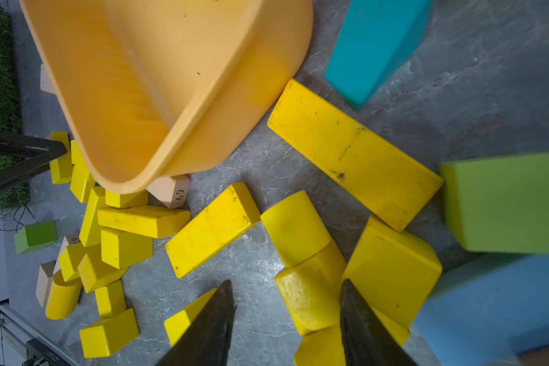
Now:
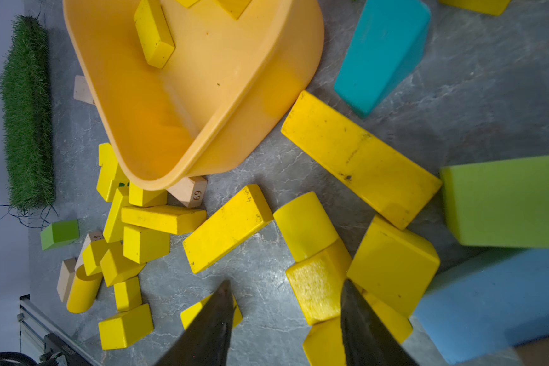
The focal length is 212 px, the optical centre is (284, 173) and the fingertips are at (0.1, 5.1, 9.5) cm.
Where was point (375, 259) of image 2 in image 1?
[372, 264]
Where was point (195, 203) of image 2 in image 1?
[177, 203]
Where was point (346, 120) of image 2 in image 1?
[338, 112]
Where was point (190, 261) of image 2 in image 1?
[174, 265]
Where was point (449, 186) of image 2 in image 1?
[452, 185]
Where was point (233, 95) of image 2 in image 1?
[208, 86]
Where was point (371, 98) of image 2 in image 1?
[365, 87]
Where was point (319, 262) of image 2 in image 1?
[310, 268]
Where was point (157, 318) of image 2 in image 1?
[143, 323]
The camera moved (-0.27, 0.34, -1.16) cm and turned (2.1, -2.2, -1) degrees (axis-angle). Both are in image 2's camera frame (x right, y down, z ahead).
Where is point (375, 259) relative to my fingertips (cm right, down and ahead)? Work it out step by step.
In image 1: (372, 264)
Lens distortion: small
Corrected for the turn = (372, 264) rotated by (-2.1, 2.2, 1) degrees = (382, 277)
Parallax in y = 277 − 259 = 18 px
Pixels from centre = 277 − 173 = 104 px
Depth = (focal length × move down − pixels from centre × move ahead) ÷ parallax = (212 × 0.34 − 104 × (-1.16)) ÷ 18 = (72.08 − (-120.64)) ÷ 18 = 192.72 ÷ 18 = 10.7 cm
Right of the camera ≈ 4.6 cm
Down from the camera ≈ 4.0 cm
From the fingertips = (right, down, depth) − fingertips = (4.6, 4.0, 10.7) − (0.1, 5.1, 9.5) = (4.5, -1.1, 1.2) cm
Between the fingers? no
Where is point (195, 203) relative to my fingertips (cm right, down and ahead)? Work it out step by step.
In image 1: (177, 203)
Lens distortion: small
Corrected for the turn = (177, 203) rotated by (-2.1, 2.2, 1) degrees = (186, 209)
Parallax in x = 186 − 195 = -9 px, too small to triangulate
Estimated depth ≈ 19.4 cm
Right of the camera ≈ -8.1 cm
Down from the camera ≈ 2.5 cm
From the fingertips = (right, down, depth) − fingertips = (-8.1, 2.5, 19.4) − (0.1, 5.1, 9.5) = (-8.2, -2.6, 9.9) cm
Between the fingers? no
